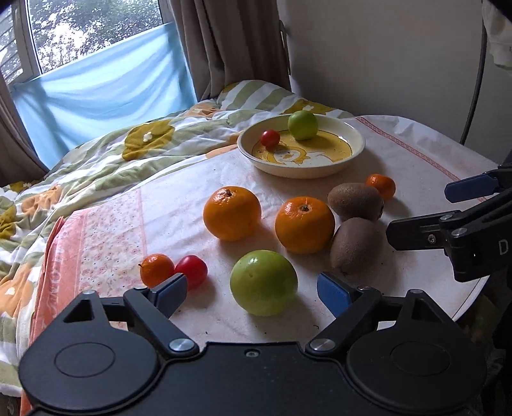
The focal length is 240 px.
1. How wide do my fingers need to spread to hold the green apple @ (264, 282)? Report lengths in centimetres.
roughly 5.1 cm
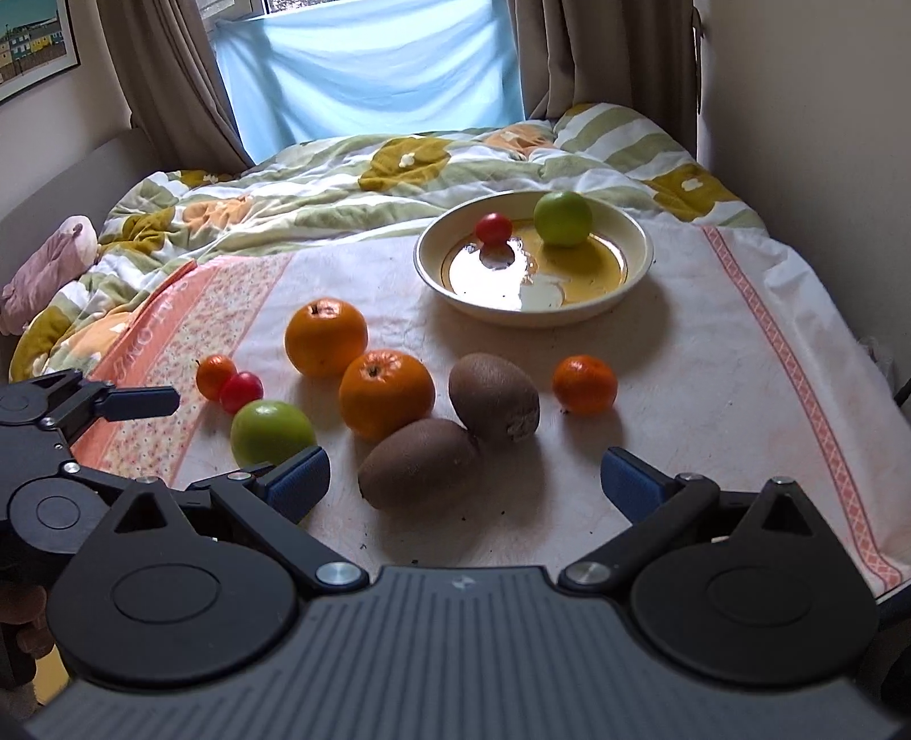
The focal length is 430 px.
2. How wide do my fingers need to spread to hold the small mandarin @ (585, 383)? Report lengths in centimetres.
roughly 3.9 cm
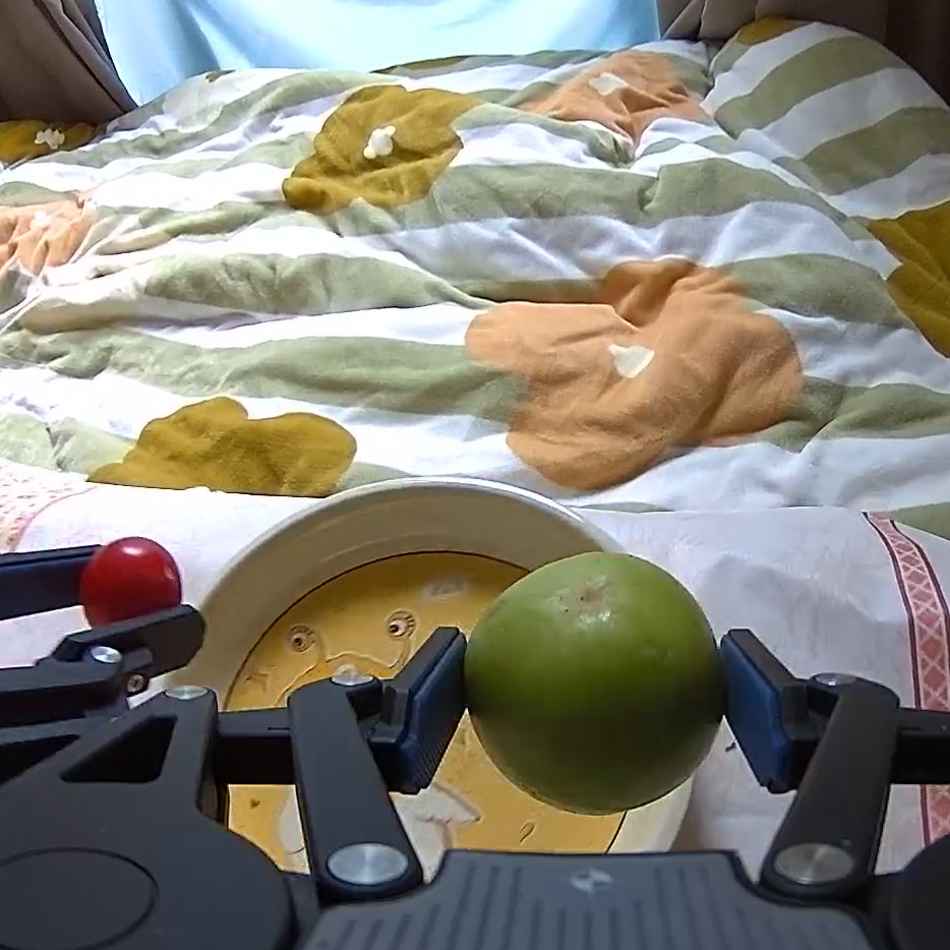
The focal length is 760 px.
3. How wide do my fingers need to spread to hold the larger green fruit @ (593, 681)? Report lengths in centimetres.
roughly 4.3 cm
